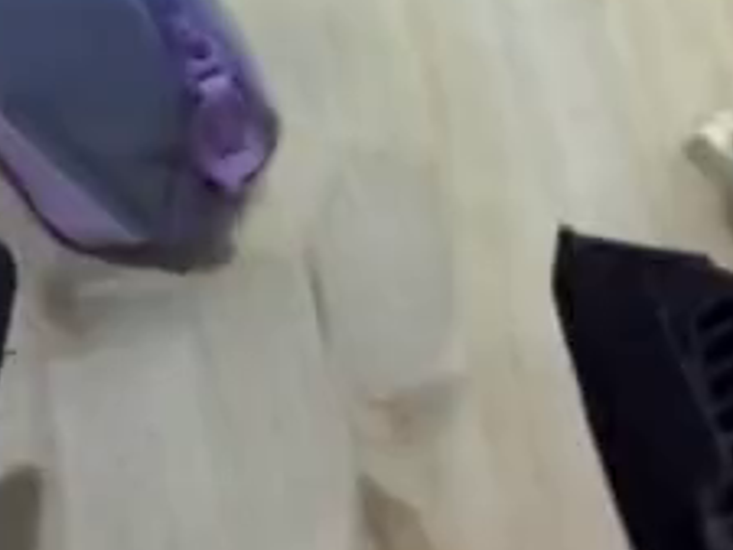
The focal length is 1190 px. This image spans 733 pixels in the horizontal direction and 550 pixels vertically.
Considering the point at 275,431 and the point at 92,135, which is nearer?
the point at 92,135

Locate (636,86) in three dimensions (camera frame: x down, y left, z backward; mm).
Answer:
(-73, -103, -461)

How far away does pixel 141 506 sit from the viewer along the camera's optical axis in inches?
14.29

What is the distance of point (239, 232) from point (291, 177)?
0.092 feet

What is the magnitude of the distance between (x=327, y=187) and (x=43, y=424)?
12.4 centimetres

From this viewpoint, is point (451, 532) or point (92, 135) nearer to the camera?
point (92, 135)

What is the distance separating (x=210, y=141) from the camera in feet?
1.043

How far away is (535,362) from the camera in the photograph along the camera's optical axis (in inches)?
16.35

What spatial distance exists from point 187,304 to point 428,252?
87 mm

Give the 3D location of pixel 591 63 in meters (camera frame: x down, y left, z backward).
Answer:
(-0.081, -0.085, -0.458)

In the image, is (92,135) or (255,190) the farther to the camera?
(255,190)

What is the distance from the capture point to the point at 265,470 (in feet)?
1.238

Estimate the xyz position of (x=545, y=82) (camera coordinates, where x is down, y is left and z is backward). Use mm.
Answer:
(-73, -67, -450)

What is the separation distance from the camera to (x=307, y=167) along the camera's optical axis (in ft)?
1.347

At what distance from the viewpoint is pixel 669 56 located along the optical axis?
47.0 cm

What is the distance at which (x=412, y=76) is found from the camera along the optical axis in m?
0.433

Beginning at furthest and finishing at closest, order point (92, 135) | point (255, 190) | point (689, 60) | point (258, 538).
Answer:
1. point (689, 60)
2. point (255, 190)
3. point (258, 538)
4. point (92, 135)

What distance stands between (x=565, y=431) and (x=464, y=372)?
0.129ft

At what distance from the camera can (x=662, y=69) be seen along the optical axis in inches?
18.39

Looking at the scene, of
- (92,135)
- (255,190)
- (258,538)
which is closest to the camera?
(92,135)

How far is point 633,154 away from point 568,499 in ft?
0.434

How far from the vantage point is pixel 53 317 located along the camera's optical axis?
14.57 inches

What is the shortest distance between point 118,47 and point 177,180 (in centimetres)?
4.2
